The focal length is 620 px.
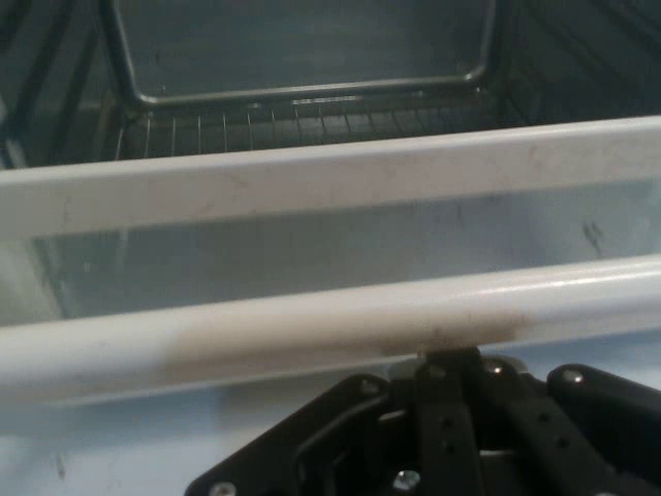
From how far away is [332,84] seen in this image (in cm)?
61.0
